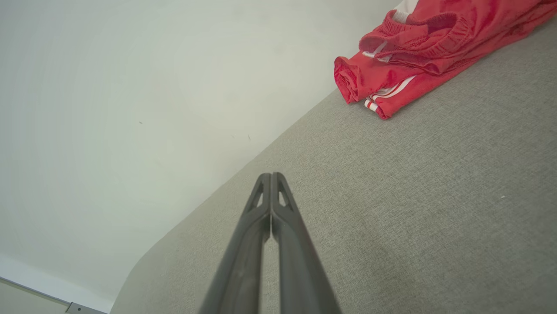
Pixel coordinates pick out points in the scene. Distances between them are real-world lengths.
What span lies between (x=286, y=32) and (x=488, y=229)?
0.55 meters

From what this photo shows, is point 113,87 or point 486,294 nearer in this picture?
point 486,294

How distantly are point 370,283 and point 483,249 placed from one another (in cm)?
8.1

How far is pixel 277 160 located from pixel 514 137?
0.32 meters

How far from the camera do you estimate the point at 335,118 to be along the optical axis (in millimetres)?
370

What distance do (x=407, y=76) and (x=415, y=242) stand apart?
209mm

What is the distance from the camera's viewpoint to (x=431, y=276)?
14.7 cm

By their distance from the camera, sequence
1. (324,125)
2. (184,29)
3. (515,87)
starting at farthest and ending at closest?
(184,29), (324,125), (515,87)

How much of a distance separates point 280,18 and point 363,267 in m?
0.56

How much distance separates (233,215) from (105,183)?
22.77 inches

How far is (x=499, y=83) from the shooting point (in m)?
0.20

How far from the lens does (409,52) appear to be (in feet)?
0.82

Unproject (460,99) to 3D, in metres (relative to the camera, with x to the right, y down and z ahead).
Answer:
(0.192, -0.079, 0.219)

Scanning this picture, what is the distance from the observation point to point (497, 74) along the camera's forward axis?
0.21 metres

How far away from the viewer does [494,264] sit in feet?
0.42

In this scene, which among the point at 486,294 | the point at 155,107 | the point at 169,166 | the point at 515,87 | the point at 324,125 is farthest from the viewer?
the point at 169,166

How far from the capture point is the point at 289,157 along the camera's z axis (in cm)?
39.2

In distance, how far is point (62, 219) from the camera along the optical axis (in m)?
0.74

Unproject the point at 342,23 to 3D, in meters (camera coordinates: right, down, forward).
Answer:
(0.154, -0.367, 0.510)

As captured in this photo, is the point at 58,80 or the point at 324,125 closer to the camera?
the point at 324,125

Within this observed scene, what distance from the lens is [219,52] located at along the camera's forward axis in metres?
0.52

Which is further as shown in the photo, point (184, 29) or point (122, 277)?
point (122, 277)

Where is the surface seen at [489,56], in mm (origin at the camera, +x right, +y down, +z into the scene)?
(240, -134, 229)
